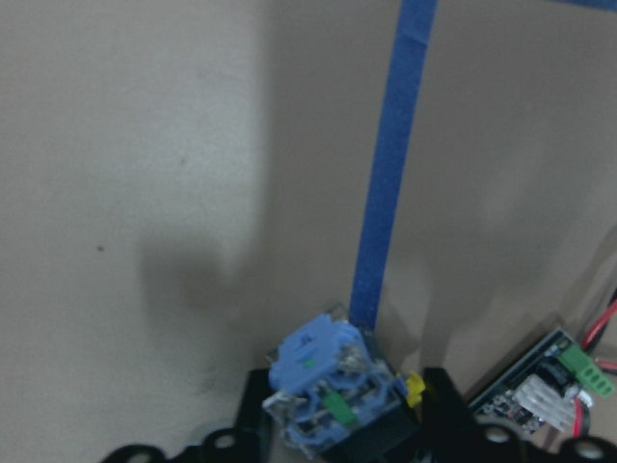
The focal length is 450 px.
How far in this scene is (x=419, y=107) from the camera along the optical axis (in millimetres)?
135

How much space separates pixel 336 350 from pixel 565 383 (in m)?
0.09

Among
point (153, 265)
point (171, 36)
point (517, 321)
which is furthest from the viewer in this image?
point (517, 321)

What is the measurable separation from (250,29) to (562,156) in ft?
0.35

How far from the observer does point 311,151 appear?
5.34 inches

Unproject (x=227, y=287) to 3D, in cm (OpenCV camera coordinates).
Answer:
(-2.8, 1.8, 14.7)

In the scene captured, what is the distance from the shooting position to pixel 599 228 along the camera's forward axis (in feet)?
0.51

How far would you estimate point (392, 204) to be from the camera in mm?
144

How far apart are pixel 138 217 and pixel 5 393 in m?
0.08

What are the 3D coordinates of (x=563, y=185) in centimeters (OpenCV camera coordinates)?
(8.4, -1.6, 14.8)

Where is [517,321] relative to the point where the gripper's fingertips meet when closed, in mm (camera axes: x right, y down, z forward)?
(63, -25, 3)

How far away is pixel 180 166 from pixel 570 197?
127mm

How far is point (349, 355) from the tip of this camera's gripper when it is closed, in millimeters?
40

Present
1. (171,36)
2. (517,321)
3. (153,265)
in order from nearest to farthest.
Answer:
(171,36)
(153,265)
(517,321)

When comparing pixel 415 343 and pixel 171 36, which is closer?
pixel 171 36

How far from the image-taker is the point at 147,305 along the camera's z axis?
0.479 feet

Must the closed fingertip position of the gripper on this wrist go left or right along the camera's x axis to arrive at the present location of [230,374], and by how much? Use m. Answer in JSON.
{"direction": "left", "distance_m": 0.041}

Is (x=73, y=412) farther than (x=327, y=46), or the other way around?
(x=73, y=412)

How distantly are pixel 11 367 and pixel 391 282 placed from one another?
0.13m

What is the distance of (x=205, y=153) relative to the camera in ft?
0.44

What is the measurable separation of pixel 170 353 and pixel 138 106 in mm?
81

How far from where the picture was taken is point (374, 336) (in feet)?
0.51

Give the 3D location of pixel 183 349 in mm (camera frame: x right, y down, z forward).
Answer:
(-44, 40, 153)

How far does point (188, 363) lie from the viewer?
15.5cm

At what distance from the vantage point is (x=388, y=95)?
0.436 ft

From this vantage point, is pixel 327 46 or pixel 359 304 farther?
pixel 359 304
